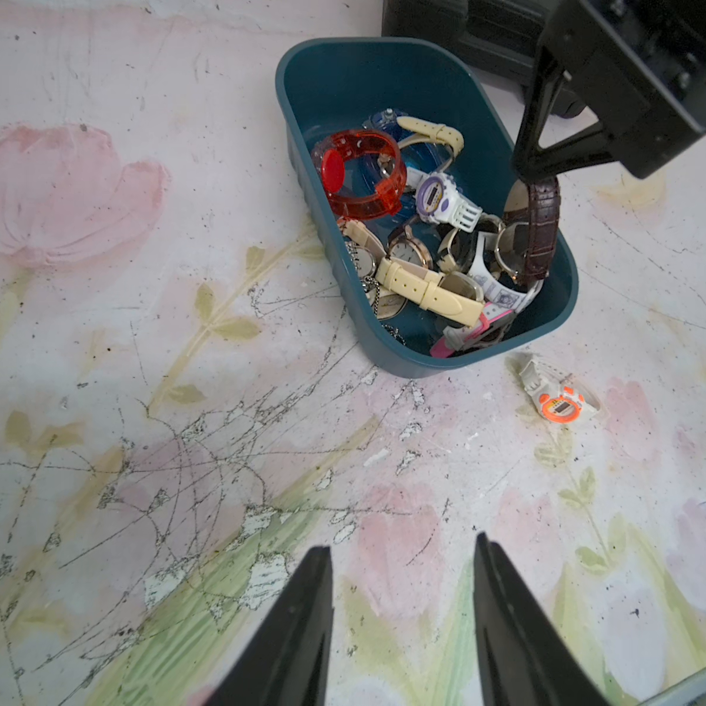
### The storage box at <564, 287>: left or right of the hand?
Right.

